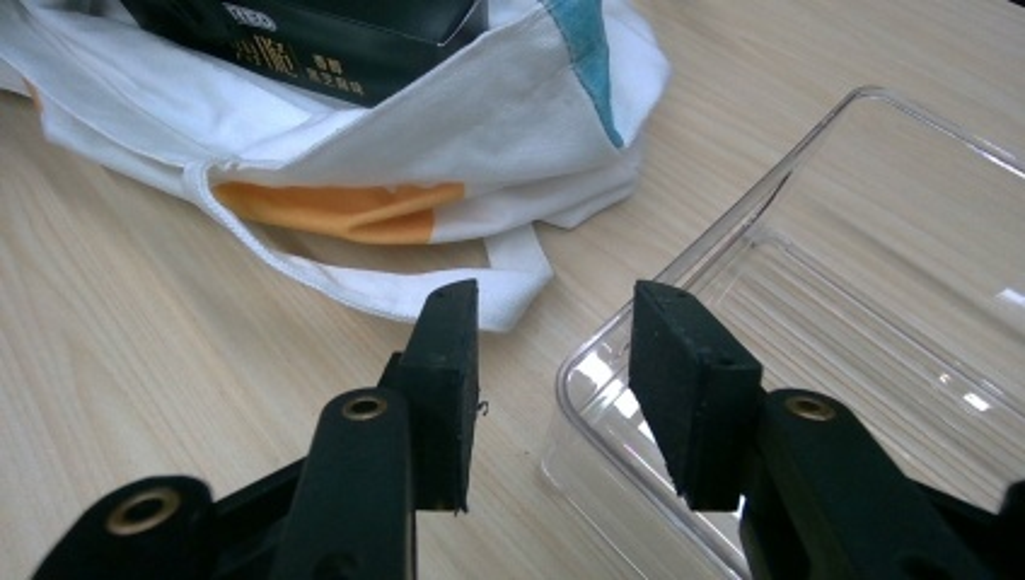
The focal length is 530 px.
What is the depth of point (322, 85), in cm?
26.2
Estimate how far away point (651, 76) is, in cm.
19.8
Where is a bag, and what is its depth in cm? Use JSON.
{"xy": [496, 151], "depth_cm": 17.7}
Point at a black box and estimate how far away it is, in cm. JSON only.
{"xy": [346, 49], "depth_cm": 23.6}
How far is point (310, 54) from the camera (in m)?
0.25
